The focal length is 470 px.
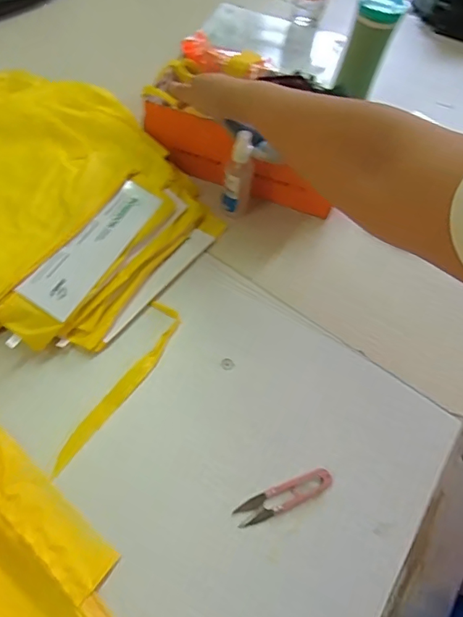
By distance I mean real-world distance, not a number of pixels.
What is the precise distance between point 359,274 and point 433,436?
211mm

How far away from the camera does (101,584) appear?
443 mm

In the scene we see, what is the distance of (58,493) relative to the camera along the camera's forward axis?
472 millimetres

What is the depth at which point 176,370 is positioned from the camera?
21.75 inches

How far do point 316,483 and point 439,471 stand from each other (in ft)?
0.446

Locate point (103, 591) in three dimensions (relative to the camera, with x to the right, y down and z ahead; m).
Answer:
(-0.115, 0.242, 0.441)

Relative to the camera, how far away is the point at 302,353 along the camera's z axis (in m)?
0.598

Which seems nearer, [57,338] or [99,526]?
[99,526]

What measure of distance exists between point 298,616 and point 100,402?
27.0 centimetres

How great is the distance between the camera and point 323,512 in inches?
19.75

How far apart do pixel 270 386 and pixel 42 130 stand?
471mm

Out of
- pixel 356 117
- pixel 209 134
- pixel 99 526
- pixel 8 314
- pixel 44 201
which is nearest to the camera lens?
pixel 356 117

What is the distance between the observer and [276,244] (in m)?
0.667

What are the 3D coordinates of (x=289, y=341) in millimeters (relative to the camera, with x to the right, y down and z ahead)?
(69, 34, 604)

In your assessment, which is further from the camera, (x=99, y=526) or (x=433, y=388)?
(x=433, y=388)

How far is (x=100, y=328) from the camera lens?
0.552 meters

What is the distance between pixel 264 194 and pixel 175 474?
1.353 feet

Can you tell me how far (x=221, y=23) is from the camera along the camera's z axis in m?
1.064

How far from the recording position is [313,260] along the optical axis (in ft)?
2.119

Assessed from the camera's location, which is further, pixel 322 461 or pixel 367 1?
pixel 367 1

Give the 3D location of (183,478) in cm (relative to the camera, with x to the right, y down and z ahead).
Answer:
(-5.1, 16.5, 49.6)

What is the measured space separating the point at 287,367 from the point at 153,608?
0.273 metres

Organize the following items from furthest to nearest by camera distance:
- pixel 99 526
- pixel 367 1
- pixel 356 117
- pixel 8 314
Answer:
pixel 367 1, pixel 8 314, pixel 99 526, pixel 356 117
